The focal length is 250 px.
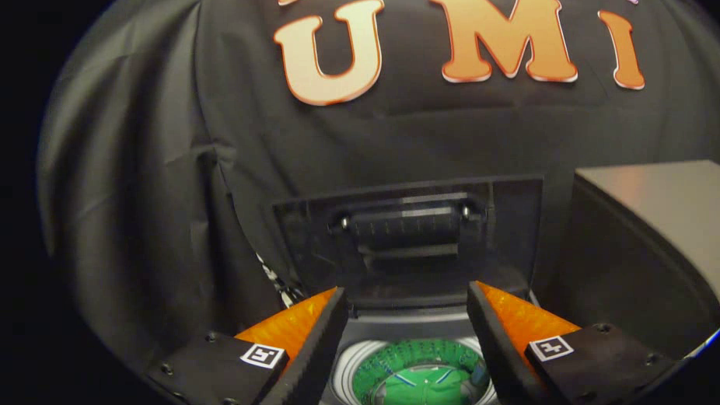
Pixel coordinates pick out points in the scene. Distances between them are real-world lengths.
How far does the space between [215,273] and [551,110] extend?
42.88 inches

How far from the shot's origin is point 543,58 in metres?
0.403

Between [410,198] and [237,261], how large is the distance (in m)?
0.727

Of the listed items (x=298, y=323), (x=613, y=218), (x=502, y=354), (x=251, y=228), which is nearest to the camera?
(x=502, y=354)

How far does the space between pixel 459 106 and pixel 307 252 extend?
0.496 meters

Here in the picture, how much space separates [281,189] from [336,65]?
0.477 metres

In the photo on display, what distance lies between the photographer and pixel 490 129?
1.757 feet

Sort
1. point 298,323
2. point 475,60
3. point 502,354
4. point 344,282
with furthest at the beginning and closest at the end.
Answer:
point 475,60, point 344,282, point 298,323, point 502,354

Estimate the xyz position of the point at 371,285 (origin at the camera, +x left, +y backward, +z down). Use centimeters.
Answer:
(-1.3, -36.4, 14.3)

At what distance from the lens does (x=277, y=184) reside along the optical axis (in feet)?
2.698

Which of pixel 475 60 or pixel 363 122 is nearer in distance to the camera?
pixel 475 60

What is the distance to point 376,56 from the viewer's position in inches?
21.09

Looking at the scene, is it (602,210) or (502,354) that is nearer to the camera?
(502,354)

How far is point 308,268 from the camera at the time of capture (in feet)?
1.226

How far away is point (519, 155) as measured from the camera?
54.1 cm

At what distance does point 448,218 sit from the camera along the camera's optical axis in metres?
0.281

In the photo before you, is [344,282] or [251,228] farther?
[251,228]

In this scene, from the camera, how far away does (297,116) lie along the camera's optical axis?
0.691m

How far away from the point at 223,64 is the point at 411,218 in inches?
32.52

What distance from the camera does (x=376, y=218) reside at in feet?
0.989

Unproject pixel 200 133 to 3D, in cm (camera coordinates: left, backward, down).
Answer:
(50.4, -65.1, -22.9)

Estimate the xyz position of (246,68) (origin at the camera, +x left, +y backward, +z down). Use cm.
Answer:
(39.0, -65.5, -47.9)

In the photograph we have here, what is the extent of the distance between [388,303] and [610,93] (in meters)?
0.818
